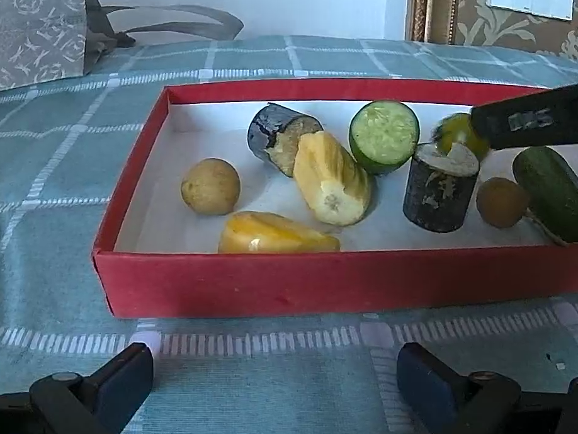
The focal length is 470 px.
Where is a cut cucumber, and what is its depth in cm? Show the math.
Pixel: (383, 137)
Opposite edges: (359, 111), (407, 159)
Size in pixels = √((407 - 359)² + (159 - 111)²) = 68 px
Real size ≈ 3.3 cm
Distance = focal length × real size / size in pixels = 470 × 3.3 / 68 = 22.8 cm
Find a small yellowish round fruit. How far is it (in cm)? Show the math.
Pixel: (212, 186)
Opposite edges: (181, 186), (240, 186)
Size in pixels = 240 - 181 = 59 px
Real size ≈ 2.9 cm
Distance = focal length × real size / size in pixels = 470 × 2.9 / 59 = 23.1 cm
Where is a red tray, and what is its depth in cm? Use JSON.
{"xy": [146, 285], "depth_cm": 16.8}
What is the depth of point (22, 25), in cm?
39.6
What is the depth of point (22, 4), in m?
0.38
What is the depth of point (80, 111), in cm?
36.8
